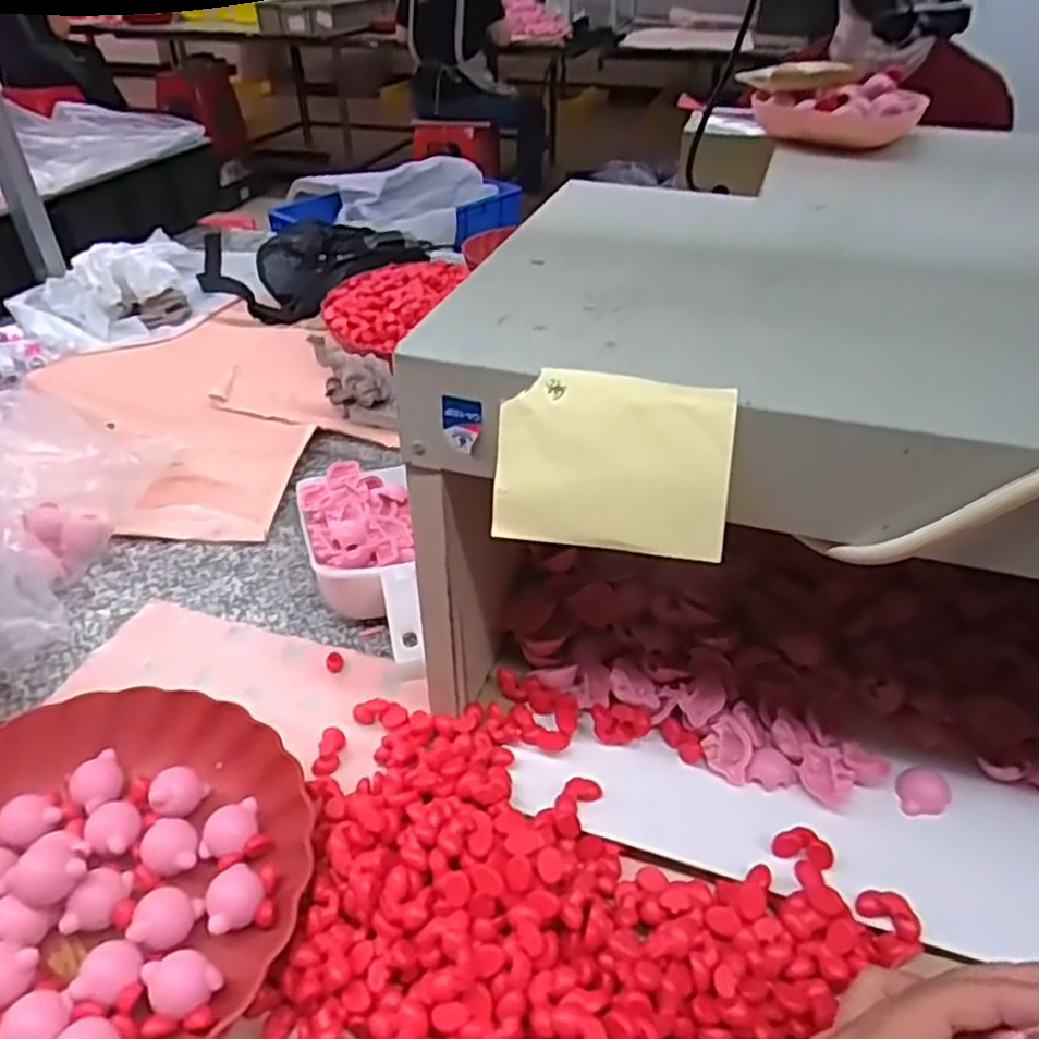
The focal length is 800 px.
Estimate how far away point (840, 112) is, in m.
0.704
